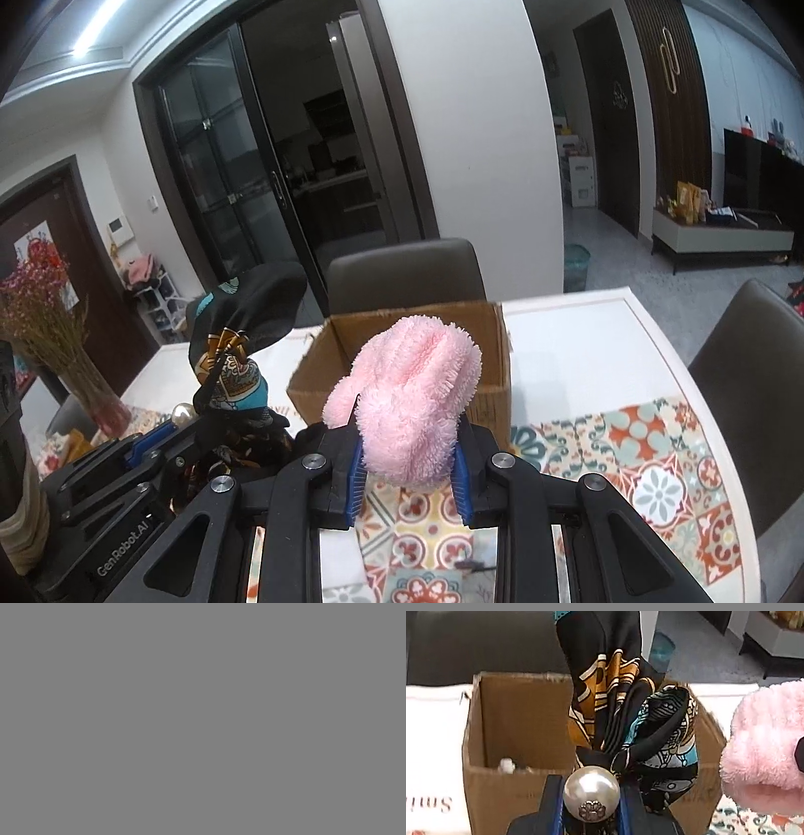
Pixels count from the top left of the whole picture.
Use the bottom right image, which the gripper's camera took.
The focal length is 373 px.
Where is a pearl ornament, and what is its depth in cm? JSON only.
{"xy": [592, 793], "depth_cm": 9.8}
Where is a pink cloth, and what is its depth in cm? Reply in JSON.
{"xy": [771, 734], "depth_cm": 15.1}
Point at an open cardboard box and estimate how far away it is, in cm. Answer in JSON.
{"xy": [523, 728], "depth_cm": 41.8}
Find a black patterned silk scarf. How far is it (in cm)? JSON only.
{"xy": [625, 704], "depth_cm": 12.2}
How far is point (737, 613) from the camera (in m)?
2.71
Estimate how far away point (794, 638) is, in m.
2.20
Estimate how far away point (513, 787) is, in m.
0.27
